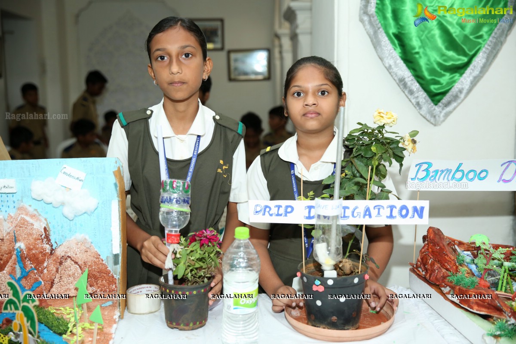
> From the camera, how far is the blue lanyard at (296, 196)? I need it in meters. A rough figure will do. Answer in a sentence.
The z-distance from the camera to the blue lanyard at (296, 196) is 1.7 meters.
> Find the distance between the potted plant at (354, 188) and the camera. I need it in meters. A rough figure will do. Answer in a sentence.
The potted plant at (354, 188) sits 1.5 meters from the camera.
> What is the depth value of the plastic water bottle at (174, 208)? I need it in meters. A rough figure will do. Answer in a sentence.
In this image, the depth of the plastic water bottle at (174, 208) is roughly 1.4 meters.
